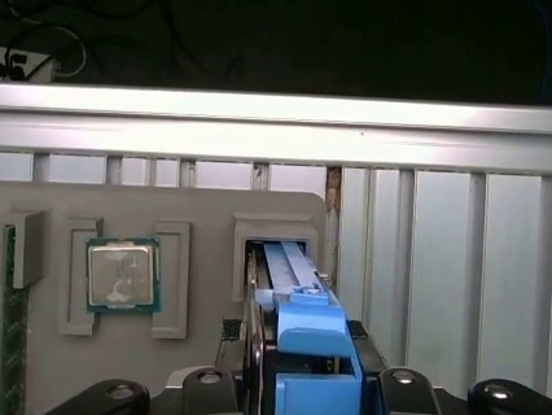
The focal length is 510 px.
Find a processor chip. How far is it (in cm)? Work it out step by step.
Position in the image: (122, 266)
Edges: (122, 240), (122, 311)
Size in pixels = 311 - 240 = 71 px
Real size ≈ 3.6 cm
Distance = focal length · real size / size in pixels = 510 · 3.6 / 71 = 25.9 cm
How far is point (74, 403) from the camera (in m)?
0.093
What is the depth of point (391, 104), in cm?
27.9
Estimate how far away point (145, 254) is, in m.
0.258
